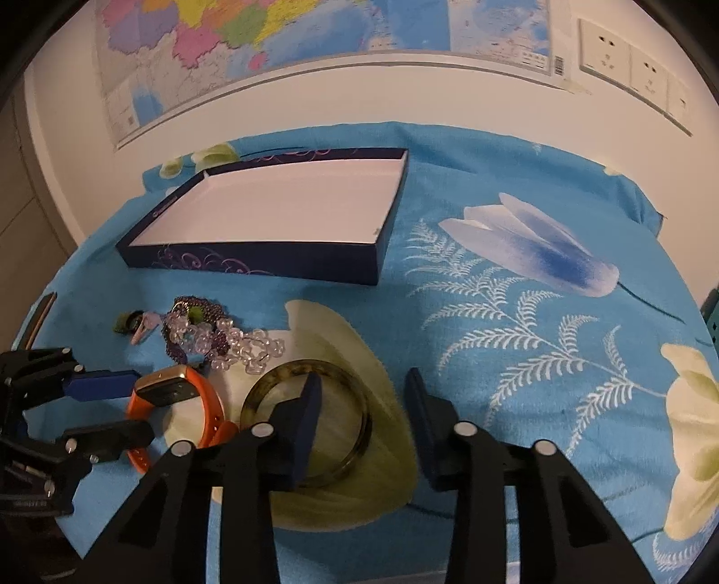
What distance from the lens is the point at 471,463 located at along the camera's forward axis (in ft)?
0.205

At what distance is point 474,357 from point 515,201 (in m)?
0.193

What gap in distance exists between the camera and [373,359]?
13.8 cm

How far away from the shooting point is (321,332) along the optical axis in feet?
0.499

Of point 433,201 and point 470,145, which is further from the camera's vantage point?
point 470,145

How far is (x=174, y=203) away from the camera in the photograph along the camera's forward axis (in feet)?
0.949

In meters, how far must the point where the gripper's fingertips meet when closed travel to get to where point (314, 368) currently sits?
0.026

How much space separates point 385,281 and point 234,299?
0.104 metres

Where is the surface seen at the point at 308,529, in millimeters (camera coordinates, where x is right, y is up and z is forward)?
(-21, -90, 85)

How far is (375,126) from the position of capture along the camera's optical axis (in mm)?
316

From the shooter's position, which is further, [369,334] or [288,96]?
[288,96]

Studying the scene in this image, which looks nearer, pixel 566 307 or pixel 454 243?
pixel 566 307

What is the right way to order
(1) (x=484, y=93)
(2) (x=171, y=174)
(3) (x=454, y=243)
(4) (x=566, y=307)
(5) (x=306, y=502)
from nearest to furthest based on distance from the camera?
1. (5) (x=306, y=502)
2. (4) (x=566, y=307)
3. (3) (x=454, y=243)
4. (1) (x=484, y=93)
5. (2) (x=171, y=174)

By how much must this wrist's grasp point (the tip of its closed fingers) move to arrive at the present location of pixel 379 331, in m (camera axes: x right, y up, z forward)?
(0.009, 0.025, 0.020)

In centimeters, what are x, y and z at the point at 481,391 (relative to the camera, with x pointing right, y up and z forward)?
(5.7, -3.8, 11.8)

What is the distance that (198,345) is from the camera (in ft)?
0.487

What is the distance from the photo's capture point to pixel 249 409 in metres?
0.121

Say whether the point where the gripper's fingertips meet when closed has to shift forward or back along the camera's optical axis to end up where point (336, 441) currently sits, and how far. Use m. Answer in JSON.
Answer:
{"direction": "back", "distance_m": 0.018}

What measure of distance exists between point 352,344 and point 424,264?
7.8 cm

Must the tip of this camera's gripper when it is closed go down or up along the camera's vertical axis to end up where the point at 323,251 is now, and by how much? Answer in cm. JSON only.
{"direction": "up", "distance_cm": 7.1}

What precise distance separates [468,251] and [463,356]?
89mm

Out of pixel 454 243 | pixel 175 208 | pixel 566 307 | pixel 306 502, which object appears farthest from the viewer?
pixel 175 208

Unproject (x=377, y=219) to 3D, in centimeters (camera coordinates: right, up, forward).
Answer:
(1.3, 7.6, 22.2)

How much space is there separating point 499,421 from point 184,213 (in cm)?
39.0

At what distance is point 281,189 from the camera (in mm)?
282

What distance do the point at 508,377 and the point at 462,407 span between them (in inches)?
1.18

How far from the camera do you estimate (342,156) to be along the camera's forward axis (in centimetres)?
28.2
